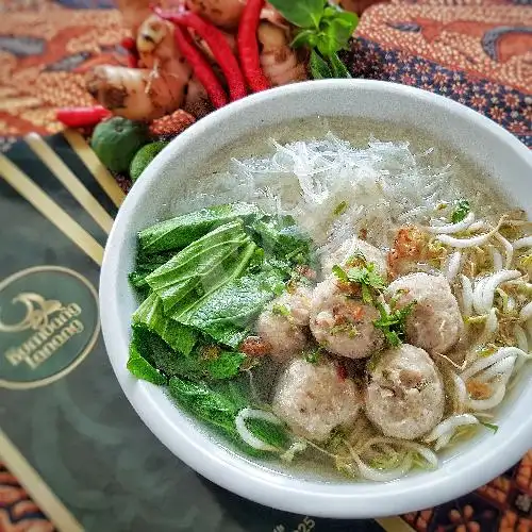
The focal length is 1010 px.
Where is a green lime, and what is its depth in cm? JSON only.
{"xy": [118, 142], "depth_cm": 53.2}
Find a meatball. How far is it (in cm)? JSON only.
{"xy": [404, 393], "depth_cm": 40.4}
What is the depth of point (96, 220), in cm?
53.0
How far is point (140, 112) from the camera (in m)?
0.53
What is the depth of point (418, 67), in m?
0.57
